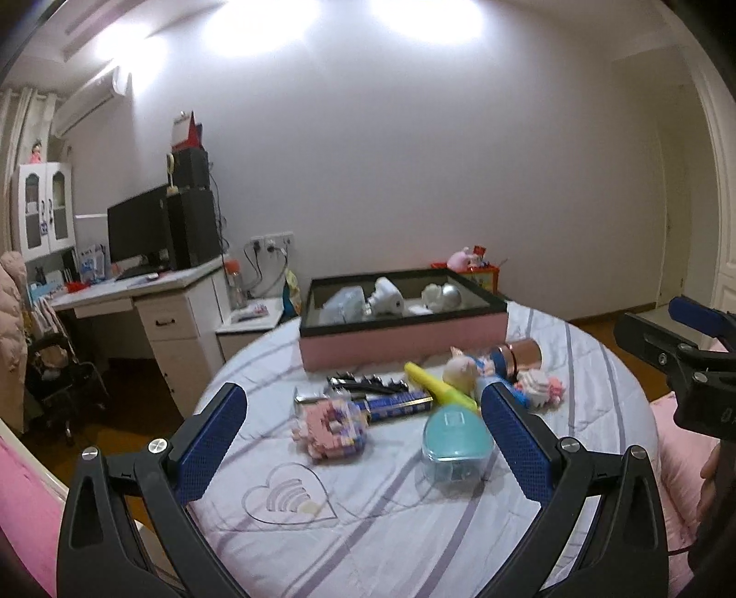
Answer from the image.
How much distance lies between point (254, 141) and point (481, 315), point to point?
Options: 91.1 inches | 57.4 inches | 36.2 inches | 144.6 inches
57.4 inches

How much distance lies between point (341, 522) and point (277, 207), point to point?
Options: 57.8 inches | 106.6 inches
57.8 inches

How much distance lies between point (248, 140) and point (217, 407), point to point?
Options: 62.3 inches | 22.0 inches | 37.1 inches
62.3 inches

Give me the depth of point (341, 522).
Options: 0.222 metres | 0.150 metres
0.150 metres

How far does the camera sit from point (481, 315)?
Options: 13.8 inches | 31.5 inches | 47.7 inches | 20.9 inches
13.8 inches

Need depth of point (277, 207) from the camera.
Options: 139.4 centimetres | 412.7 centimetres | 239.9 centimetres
139.4 centimetres

